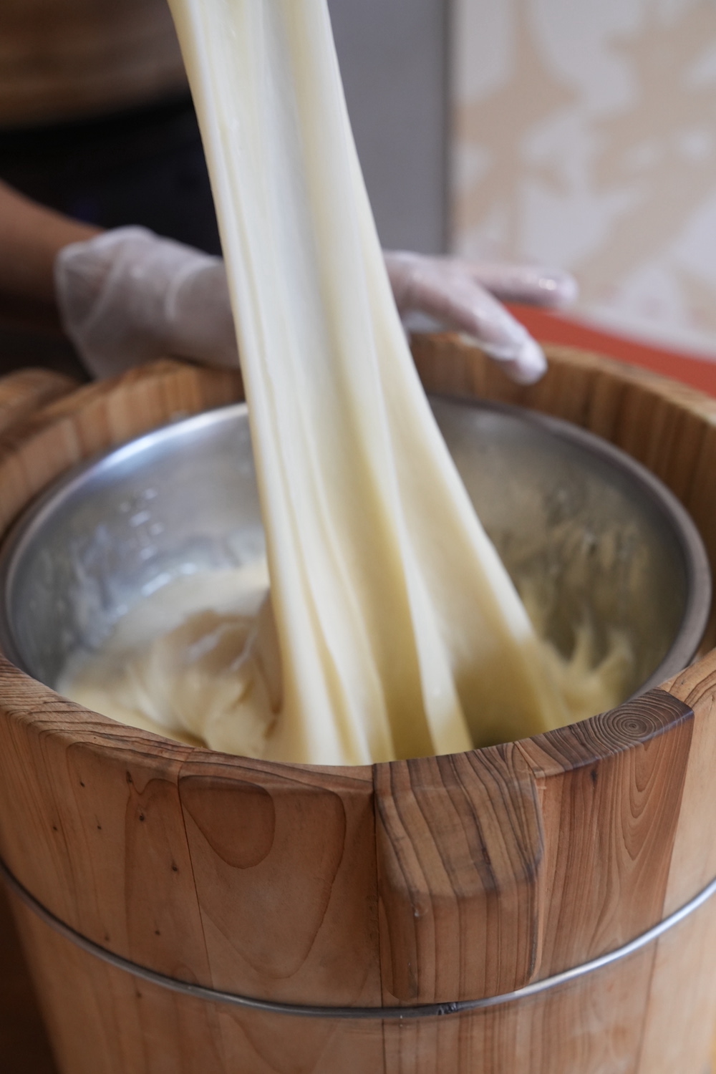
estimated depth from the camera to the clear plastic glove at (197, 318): 25 in
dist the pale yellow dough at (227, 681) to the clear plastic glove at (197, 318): 6 in
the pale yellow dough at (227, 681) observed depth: 23 in
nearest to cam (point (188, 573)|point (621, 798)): Point (621, 798)
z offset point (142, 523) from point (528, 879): 9 in
